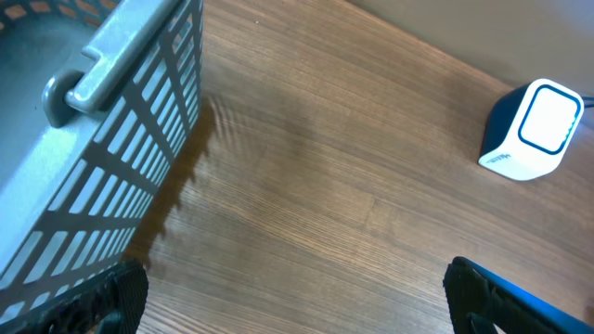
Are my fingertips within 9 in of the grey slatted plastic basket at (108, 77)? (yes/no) yes
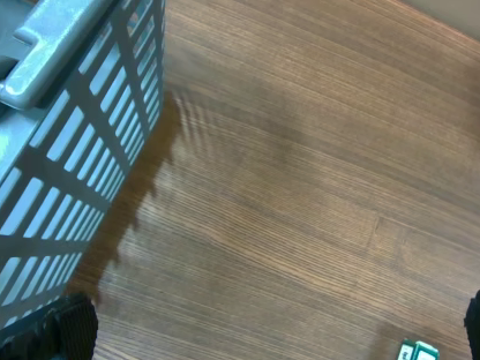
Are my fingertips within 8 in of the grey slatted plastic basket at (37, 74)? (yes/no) yes
